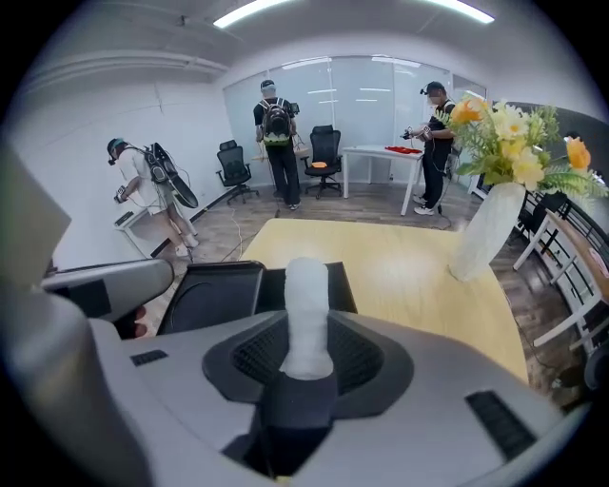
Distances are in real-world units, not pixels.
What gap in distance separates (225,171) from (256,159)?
906 mm

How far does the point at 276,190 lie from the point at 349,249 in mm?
2709

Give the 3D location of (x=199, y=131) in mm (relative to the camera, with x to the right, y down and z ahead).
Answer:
(-2009, -2027, 1851)

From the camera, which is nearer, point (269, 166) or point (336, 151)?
point (336, 151)

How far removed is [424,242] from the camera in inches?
11.08

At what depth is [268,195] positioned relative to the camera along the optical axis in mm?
2555

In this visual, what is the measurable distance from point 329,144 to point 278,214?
1396mm

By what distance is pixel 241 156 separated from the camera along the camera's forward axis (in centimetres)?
236.1

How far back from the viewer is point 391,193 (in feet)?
6.983

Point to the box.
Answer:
[215,289]

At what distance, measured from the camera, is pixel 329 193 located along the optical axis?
7.590 ft

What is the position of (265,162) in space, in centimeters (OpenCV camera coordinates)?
(-94.2, -170.8, 275.0)

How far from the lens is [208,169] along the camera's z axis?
2302 millimetres

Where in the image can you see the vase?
(485,233)

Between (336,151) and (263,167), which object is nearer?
(336,151)

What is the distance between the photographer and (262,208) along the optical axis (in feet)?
7.060

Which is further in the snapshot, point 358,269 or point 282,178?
point 282,178

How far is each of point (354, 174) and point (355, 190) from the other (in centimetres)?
49.4

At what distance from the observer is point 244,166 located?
8.093 feet
